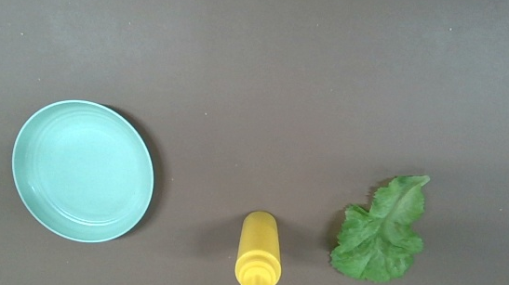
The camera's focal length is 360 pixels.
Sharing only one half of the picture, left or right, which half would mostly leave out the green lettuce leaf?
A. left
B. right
A.
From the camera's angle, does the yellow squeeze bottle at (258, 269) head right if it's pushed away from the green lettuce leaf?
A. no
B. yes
A.
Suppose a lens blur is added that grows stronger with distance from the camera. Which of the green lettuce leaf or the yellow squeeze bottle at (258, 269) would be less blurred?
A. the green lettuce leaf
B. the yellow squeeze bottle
B.
